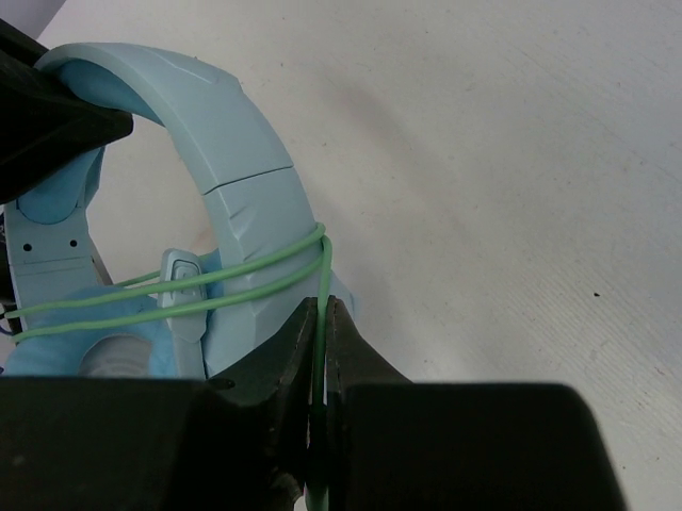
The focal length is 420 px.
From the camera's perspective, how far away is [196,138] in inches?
5.43

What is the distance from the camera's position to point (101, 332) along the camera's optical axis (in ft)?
0.72

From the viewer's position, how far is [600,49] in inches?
10.69

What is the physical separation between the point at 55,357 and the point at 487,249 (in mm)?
259

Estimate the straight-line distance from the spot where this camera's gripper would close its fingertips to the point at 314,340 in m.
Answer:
0.04

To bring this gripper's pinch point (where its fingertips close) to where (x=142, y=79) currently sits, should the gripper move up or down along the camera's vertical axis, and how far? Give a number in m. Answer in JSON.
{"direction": "up", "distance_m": 0.079}

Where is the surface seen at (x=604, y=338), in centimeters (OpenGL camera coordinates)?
(15.7, -4.6, -24.7)

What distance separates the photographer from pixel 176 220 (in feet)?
1.29

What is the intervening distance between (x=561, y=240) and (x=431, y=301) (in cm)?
9.2

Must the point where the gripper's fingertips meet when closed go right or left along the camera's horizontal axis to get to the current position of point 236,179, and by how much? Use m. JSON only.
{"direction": "left", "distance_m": 0.030}

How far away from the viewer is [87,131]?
0.647 ft

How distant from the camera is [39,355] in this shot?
0.674 ft

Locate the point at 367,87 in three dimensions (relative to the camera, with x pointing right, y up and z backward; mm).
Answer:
(21, 141, -336)

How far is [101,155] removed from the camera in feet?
0.75

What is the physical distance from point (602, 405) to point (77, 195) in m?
0.32

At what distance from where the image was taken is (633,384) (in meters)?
0.24

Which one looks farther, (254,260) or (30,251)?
(30,251)

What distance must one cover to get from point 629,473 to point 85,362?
0.999 ft

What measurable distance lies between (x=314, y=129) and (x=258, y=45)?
0.11 metres

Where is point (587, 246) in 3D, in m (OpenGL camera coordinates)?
(0.153, 0.010, -0.258)

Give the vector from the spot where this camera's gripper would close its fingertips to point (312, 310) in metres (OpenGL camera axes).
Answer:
(-0.002, 0.002, 0.022)

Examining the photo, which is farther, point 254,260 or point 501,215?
point 501,215

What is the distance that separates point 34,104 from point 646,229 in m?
0.32

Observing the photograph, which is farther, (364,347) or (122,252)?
(122,252)

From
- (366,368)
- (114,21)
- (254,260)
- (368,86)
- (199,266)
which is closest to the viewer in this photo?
(366,368)

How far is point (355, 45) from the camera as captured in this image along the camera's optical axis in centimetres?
34.6

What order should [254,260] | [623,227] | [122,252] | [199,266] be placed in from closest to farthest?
1. [254,260]
2. [199,266]
3. [623,227]
4. [122,252]
